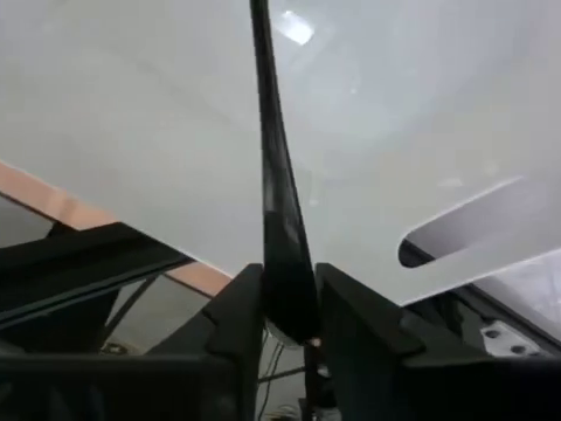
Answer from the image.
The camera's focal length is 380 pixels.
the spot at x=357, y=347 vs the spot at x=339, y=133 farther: The spot at x=339, y=133
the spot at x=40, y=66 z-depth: 14.6 centimeters
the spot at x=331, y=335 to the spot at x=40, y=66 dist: 15.2 centimeters
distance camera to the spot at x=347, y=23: 15.8 centimeters
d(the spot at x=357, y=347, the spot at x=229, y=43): 14.1 centimeters
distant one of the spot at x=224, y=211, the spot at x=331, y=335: The spot at x=224, y=211
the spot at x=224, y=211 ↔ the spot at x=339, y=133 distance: 7.3 centimeters
